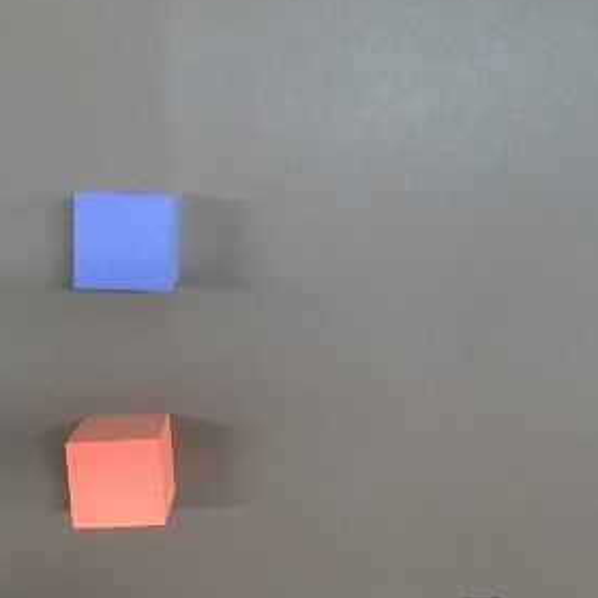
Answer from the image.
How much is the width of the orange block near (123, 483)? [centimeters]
about 6.7 cm
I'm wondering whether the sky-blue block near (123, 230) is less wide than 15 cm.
yes
